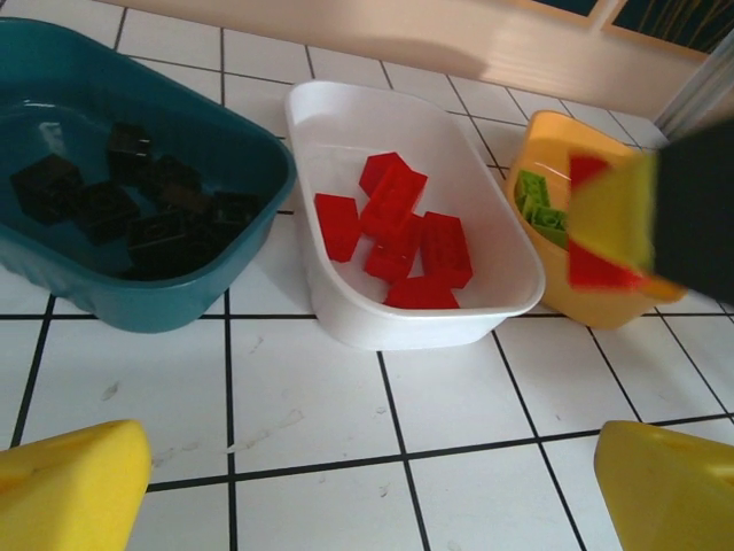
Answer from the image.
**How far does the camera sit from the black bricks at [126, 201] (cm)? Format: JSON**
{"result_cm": 29.4}

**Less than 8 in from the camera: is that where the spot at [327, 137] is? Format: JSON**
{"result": false}

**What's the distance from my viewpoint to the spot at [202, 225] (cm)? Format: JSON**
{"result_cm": 30.0}

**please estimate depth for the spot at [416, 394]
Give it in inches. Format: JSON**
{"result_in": 11.8}

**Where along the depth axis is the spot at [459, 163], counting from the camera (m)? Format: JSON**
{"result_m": 0.401}

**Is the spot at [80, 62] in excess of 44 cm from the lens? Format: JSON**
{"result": false}

